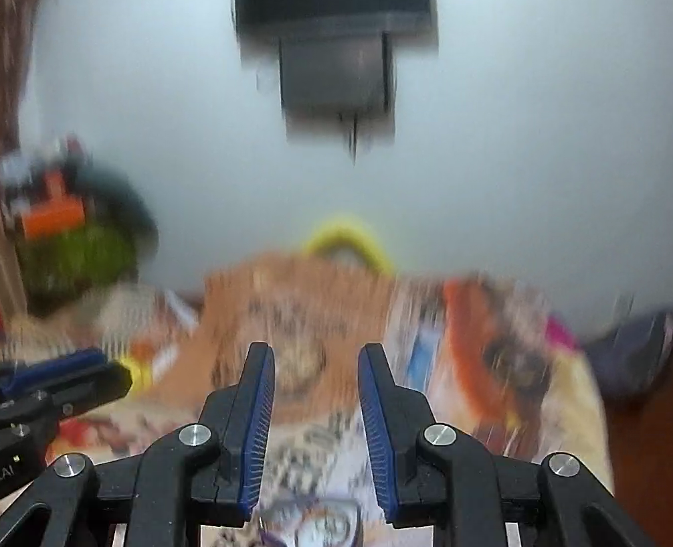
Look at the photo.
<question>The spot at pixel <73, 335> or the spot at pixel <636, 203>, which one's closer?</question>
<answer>The spot at pixel <73, 335> is closer to the camera.</answer>
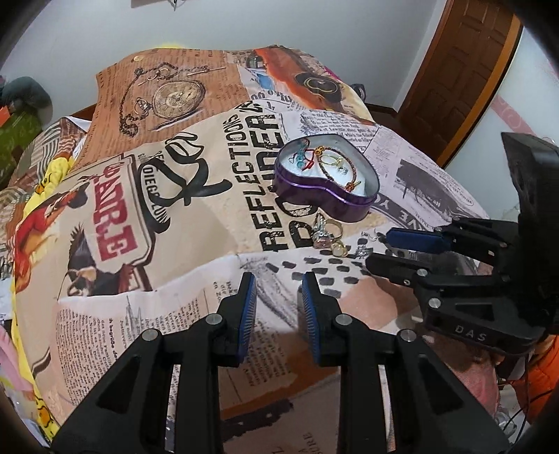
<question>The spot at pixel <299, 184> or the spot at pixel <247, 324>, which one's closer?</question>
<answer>The spot at pixel <247, 324> is closer to the camera.</answer>
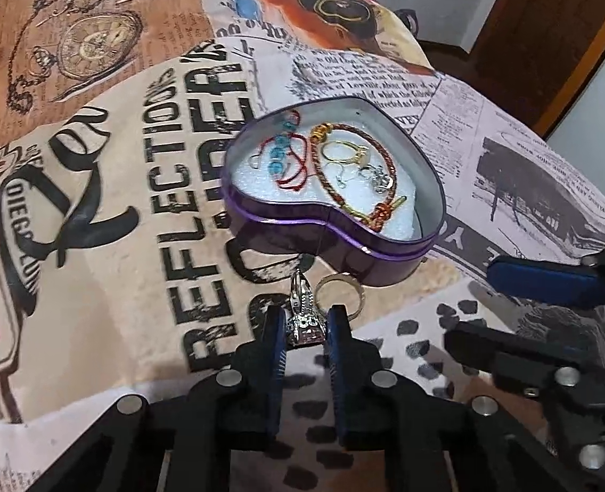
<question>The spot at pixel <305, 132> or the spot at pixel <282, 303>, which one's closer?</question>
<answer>The spot at pixel <282, 303> is closer to the camera.</answer>
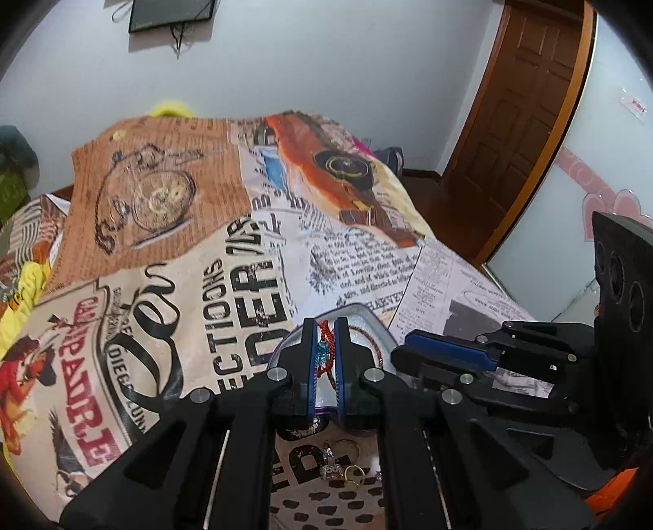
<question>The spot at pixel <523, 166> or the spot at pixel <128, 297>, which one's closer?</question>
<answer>The spot at pixel <128, 297> is closer to the camera.</answer>
